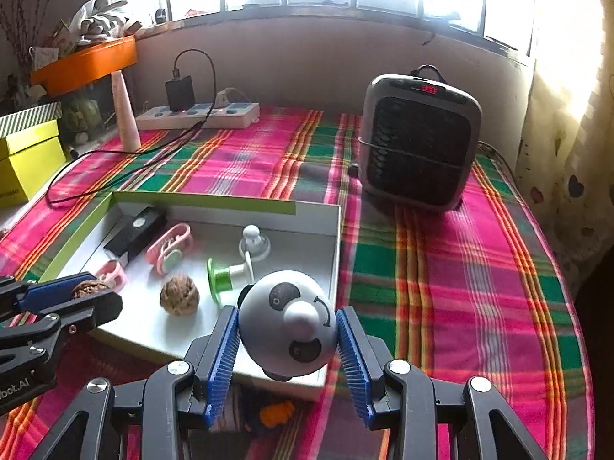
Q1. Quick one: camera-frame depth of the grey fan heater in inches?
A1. 8.8 in.

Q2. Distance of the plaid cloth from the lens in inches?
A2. 8.2 in.

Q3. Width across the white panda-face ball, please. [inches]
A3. 1.5 in.

